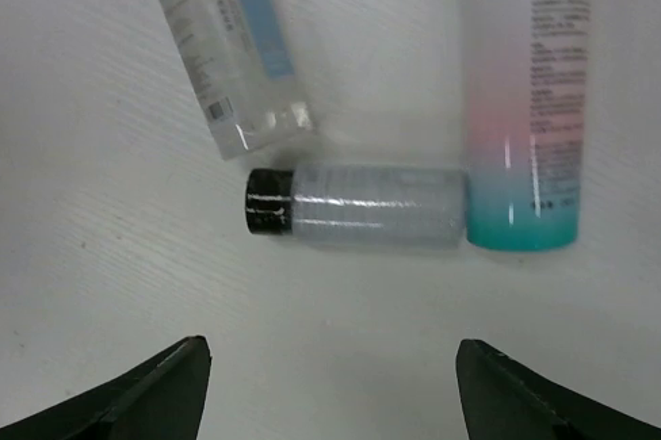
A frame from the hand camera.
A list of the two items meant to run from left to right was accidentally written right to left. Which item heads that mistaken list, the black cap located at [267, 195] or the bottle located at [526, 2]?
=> the bottle
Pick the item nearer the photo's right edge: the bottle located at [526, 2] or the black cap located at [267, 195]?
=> the bottle
